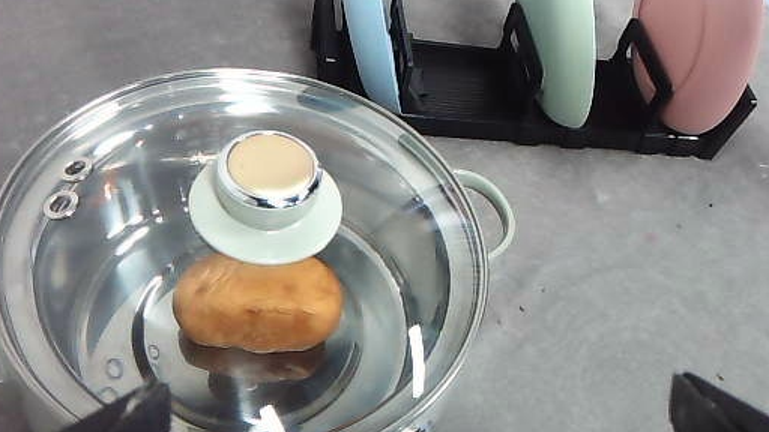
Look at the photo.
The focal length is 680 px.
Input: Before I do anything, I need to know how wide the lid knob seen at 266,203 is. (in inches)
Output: Edge to edge, the lid knob seen at 266,203 spans 2.5 in.
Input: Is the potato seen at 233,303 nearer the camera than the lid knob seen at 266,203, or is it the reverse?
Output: Between the lid knob seen at 266,203 and the potato seen at 233,303, the nearer to the camera turns out to be the lid knob.
